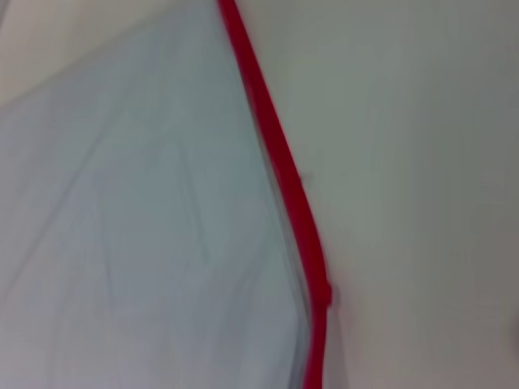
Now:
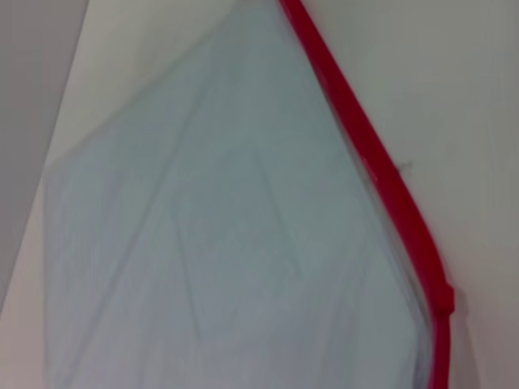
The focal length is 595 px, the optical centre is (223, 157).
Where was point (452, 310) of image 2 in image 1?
[330, 304]
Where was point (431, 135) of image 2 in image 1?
[332, 154]
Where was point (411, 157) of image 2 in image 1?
[314, 170]
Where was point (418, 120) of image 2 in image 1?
[324, 139]
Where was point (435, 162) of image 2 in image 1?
[332, 178]
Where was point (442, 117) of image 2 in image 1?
[343, 140]
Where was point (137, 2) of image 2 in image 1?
out of view
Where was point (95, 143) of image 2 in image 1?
[23, 106]
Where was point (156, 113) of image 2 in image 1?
[88, 87]
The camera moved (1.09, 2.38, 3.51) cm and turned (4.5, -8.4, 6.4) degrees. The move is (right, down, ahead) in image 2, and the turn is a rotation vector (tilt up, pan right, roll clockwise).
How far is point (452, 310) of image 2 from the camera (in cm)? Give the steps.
In image 1: (330, 304)
Lens distortion: small
Corrected for the turn = (330, 304) rotated by (-4.5, 8.4, -6.4) degrees = (446, 343)
Shift in y = 343 - 310 = 33 px
Pixels from centre = 343 - 157 = 186 px
Depth = (focal length × move down - pixels from centre × move ahead) / shift = (595 × 2.38 - 186 × 3.51) / 33 = (1416.1 - 652.86) / 33 = 763.24 / 33 = 23.1 cm
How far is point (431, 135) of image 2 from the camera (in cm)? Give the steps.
In image 1: (332, 154)
Lens distortion: small
Corrected for the turn = (332, 154) rotated by (-4.5, 8.4, -6.4) degrees = (427, 184)
Shift in y = 184 - 135 = 49 px
Pixels from centre = 184 - 157 = 27 px
Depth = (focal length × move down - pixels from centre × move ahead) / shift = (595 × 2.38 - 27 × 3.51) / 49 = (1416.1 - 94.77) / 49 = 1321.33 / 49 = 27.0 cm
